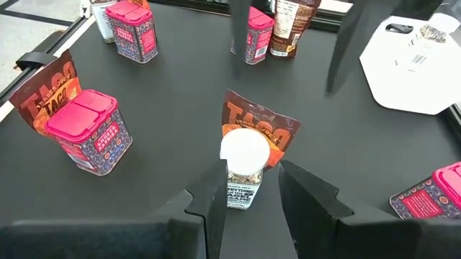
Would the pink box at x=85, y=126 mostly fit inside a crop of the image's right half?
no
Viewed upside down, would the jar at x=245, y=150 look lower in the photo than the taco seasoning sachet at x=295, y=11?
no
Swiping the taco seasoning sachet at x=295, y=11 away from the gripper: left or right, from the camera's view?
right
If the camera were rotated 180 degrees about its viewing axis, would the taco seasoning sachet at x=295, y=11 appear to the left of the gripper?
yes
